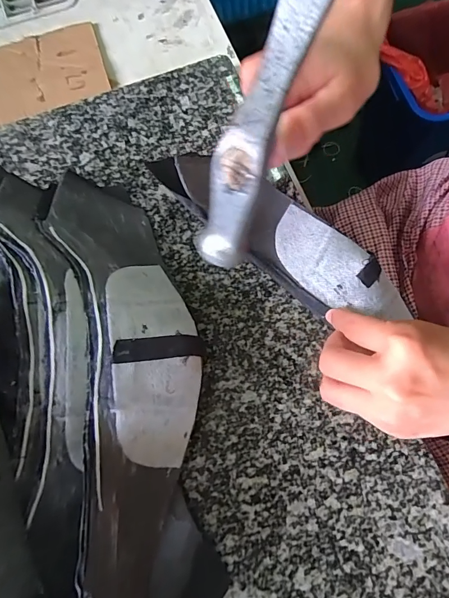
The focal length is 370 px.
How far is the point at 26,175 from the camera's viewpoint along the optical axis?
36.0 cm

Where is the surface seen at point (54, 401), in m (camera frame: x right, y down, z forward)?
(-0.091, 0.058, 0.233)

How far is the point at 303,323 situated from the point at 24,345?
0.186 meters

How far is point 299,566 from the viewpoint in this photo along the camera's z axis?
255 millimetres

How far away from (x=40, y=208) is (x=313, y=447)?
0.273 m

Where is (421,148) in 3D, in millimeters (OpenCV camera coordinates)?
(487, -366, 823)

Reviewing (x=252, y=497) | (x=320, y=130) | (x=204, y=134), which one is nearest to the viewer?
(x=320, y=130)

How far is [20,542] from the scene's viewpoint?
214mm

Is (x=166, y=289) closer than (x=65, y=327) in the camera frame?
No

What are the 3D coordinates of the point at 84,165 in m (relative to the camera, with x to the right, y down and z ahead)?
(-0.118, -0.119, 0.355)

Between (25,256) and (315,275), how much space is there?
20.0 cm

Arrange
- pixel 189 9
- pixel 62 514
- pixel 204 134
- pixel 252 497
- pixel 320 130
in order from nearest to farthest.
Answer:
pixel 320 130, pixel 62 514, pixel 252 497, pixel 204 134, pixel 189 9

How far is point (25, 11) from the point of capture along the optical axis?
1.423ft

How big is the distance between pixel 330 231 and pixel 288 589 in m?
0.263

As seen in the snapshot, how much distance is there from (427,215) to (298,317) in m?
0.256

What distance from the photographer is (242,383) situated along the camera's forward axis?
29.0 cm

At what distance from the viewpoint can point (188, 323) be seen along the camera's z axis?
0.270 m

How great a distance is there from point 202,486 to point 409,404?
6.33 inches

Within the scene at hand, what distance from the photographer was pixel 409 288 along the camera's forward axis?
16.40 inches

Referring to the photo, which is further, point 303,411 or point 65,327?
point 303,411

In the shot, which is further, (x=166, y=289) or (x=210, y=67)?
(x=210, y=67)

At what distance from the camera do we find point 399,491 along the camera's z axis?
0.255 meters

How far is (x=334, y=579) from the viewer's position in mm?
250
